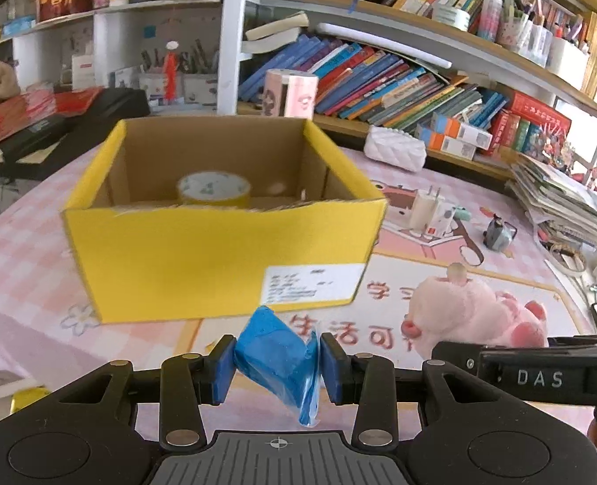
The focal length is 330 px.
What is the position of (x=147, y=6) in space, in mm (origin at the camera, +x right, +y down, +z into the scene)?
(-369, -611, 613)

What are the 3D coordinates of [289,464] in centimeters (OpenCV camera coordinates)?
(-0.1, 4.1, 5.0)

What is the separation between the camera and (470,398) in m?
0.075

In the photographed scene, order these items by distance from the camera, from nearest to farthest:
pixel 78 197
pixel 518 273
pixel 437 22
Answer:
1. pixel 78 197
2. pixel 518 273
3. pixel 437 22

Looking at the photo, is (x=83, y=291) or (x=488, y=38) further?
(x=488, y=38)

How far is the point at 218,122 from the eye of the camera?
37.1 centimetres

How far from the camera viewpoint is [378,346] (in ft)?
0.903

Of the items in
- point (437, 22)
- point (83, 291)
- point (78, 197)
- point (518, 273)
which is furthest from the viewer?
point (437, 22)

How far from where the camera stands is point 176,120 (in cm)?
35.3

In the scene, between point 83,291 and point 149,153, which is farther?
point 149,153

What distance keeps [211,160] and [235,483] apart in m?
0.392

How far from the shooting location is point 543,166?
0.539m

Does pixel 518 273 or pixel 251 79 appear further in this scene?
pixel 251 79

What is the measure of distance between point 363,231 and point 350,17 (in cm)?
63.3

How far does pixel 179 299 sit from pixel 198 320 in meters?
0.031

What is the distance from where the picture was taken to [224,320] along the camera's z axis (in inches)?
10.70

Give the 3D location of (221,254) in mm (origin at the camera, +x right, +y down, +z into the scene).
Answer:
(-55, 8, 231)

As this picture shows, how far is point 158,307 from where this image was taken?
246mm

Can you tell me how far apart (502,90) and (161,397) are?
0.960 metres

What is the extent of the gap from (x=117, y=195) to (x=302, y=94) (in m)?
0.302

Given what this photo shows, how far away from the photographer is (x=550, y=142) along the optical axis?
605 mm

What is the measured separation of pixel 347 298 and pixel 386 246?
5.01 inches

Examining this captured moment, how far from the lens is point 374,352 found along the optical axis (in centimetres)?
27.0
